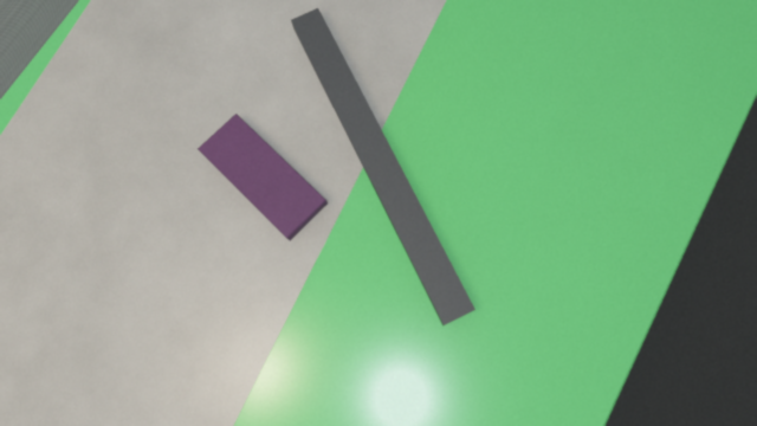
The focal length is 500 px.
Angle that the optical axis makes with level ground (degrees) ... 77
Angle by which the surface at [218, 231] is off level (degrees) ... 0
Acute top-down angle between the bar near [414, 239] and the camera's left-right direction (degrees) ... 64
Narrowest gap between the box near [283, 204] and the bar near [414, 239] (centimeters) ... 3.7
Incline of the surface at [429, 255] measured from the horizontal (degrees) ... 0
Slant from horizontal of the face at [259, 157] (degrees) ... 0
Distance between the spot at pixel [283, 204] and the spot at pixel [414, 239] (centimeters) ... 10.3
